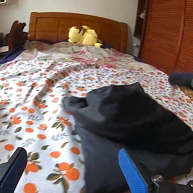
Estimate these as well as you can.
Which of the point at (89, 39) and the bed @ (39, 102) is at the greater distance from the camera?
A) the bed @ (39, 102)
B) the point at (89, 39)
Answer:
B
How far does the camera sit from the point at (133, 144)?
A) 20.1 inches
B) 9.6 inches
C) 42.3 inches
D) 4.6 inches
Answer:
B
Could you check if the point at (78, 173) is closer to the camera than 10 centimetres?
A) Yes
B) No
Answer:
B
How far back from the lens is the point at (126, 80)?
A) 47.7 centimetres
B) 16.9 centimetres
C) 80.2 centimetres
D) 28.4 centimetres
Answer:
C
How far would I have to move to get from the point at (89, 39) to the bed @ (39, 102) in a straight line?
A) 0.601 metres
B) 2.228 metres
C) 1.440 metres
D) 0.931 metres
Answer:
C
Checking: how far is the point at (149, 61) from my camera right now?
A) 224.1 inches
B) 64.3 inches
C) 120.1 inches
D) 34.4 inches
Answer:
B
